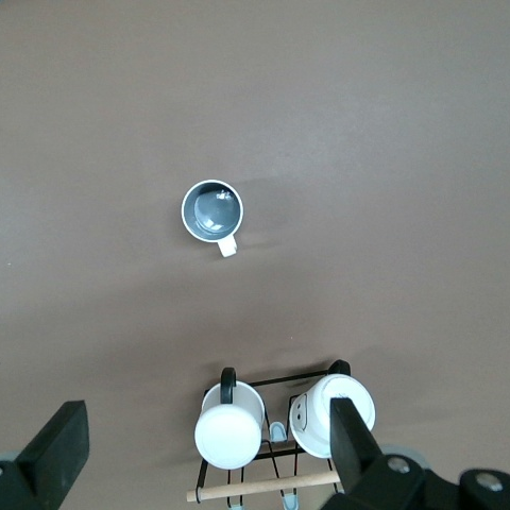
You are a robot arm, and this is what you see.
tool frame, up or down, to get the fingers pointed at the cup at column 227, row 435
Shift down.
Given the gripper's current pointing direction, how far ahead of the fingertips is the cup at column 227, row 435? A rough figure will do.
0.34 m more.
